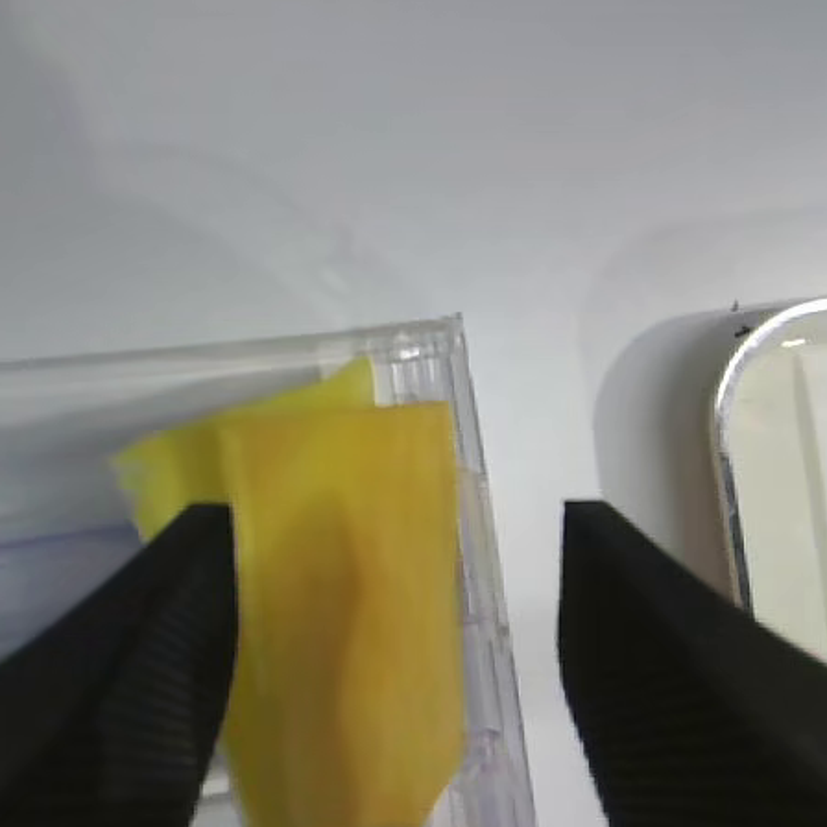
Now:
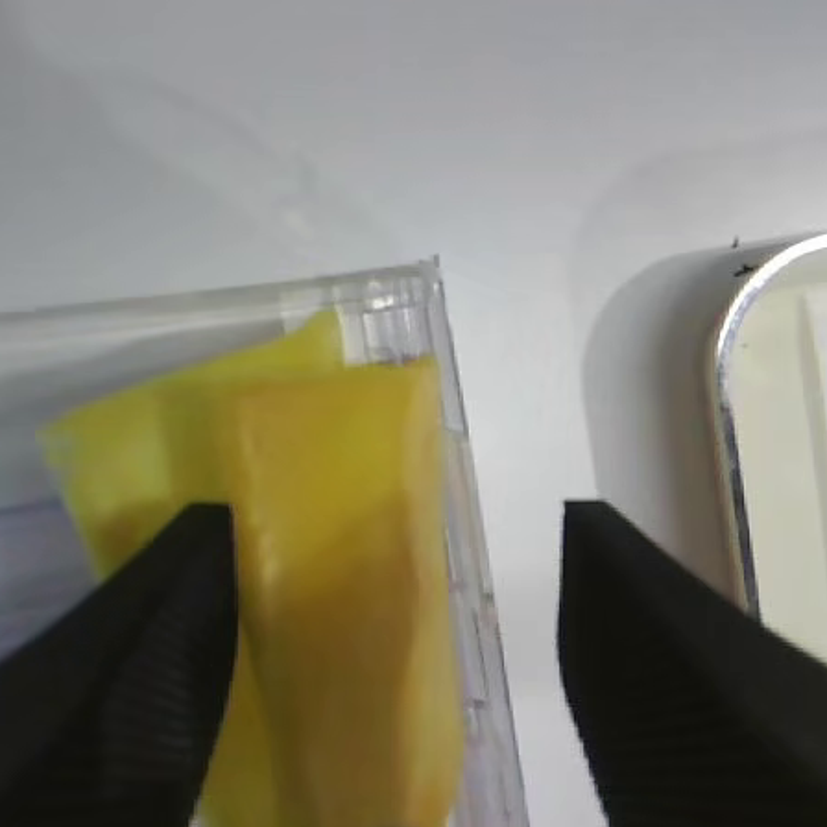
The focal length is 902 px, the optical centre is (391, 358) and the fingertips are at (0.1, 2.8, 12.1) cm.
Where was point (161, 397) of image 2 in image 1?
[214, 431]
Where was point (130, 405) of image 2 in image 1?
[185, 437]
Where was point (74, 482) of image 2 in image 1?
[141, 509]
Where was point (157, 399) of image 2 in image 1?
[211, 433]
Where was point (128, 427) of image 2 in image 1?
[184, 457]
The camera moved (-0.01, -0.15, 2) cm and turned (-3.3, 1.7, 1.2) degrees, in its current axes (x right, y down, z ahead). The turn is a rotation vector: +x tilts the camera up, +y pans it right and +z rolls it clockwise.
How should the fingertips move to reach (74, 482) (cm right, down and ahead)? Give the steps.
In image 1: (141, 509)
Lens distortion: small
Without the rotation = (141, 509) rotated by (3.3, -1.7, -1.2) degrees = (117, 463)
Disparity in x = 117 − 74 = 43 px
Pixels from centre = 117 − 391 = -274 px
Depth = (focal length × move right − pixels from centre × move ahead) ÷ disparity = (902 × (-0.01) − (-274) × 2) ÷ 43 = (-9.02 − (-548)) ÷ 43 = 538.98 ÷ 43 = 12.5 cm
Right of the camera = (x − centre x) × depth ÷ focal length = (74 − 391) × 12.5 ÷ 902 = -4.4 cm
Down from the camera = (y − centre y) × depth ÷ focal length = (482 − 358) × 12.5 ÷ 902 = 1.7 cm
Offset = (right, down, depth) − fingertips = (-4.4, 1.7, 12.5) − (0.1, 2.8, 12.1) = (-4.5, -1.1, 0.4) cm
Between the fingers? maybe
